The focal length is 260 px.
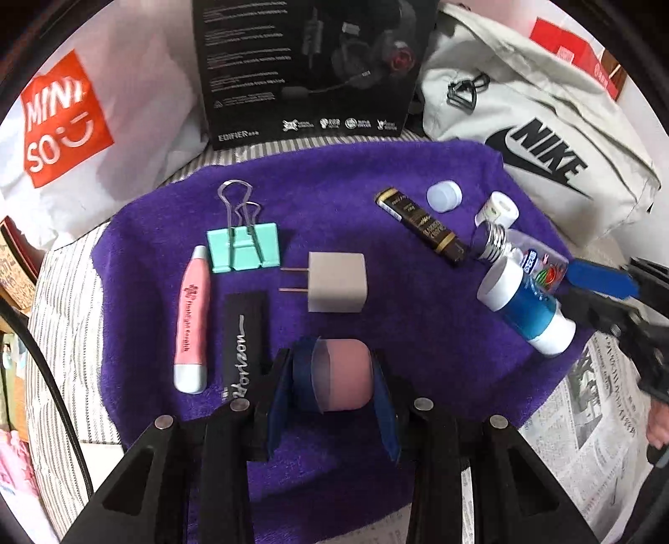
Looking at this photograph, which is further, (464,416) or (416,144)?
(416,144)

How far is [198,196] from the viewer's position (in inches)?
5.76

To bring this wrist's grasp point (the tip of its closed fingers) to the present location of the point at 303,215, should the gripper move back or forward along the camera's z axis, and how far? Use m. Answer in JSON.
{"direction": "forward", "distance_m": 0.042}

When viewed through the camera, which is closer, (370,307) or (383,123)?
(370,307)

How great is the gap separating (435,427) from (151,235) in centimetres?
18.4

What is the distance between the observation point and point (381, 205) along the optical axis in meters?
0.179

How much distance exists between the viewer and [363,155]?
0.175 meters

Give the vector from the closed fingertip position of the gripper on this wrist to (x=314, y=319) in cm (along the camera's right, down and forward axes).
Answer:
(-0.9, -1.9, 0.9)

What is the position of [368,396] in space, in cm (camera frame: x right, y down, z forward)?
(1.7, 4.6, 10.6)

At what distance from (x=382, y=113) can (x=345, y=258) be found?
0.653 ft

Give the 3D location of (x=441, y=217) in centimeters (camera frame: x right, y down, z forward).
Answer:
(8.9, -5.9, 18.6)

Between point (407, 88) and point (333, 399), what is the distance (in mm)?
279

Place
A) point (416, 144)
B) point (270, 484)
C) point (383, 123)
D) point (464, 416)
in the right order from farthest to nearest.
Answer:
1. point (383, 123)
2. point (416, 144)
3. point (464, 416)
4. point (270, 484)

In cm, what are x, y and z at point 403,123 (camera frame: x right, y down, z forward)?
(8.2, -18.8, 23.6)

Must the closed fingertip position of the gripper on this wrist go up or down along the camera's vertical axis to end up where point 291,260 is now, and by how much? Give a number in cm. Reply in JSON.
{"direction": "up", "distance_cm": 5.3}

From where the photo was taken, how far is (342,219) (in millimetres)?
174

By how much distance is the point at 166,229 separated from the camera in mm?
142

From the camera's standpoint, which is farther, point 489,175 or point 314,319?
point 489,175

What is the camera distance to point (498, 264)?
14.3 centimetres

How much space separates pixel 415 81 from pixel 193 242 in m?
0.256

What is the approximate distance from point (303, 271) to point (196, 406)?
99mm

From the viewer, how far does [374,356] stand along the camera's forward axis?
110mm

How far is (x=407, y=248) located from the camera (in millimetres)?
168

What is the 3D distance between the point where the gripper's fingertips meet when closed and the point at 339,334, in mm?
14

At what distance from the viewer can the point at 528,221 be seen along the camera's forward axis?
0.177 metres

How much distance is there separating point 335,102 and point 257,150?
9.0 centimetres

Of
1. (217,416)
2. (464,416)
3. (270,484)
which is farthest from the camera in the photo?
(464,416)
